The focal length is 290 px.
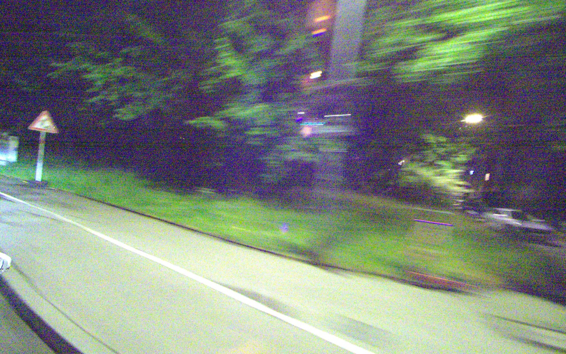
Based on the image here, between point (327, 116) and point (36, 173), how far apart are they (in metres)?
13.7

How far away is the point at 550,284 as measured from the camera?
5.80 meters

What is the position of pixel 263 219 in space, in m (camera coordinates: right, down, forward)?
(-0.55, 0.89, 7.73)

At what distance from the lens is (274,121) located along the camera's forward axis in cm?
926

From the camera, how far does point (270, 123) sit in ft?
30.6

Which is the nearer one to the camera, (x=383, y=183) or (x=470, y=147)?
(x=470, y=147)

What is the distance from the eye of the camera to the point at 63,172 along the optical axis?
13.0 metres

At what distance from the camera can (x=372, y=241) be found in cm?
666

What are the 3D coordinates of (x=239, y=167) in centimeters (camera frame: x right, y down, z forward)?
(-393, -146, 2537)

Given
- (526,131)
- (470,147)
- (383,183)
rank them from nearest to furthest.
(526,131), (470,147), (383,183)

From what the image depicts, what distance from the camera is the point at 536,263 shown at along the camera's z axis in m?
6.23

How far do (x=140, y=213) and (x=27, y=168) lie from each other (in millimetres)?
9736

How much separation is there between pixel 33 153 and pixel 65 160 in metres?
3.56

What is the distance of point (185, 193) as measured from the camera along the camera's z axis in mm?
10784

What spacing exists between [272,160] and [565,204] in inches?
1253

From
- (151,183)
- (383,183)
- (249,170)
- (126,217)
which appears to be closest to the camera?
(126,217)

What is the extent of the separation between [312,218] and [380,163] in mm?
14319

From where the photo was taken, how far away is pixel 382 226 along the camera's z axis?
736cm

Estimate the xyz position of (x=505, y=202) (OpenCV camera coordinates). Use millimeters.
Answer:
(33805, 2574, 44384)

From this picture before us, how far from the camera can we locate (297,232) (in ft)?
22.1

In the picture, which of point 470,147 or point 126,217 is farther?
point 470,147

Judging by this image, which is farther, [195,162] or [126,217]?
[195,162]

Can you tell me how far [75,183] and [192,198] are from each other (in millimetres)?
5010
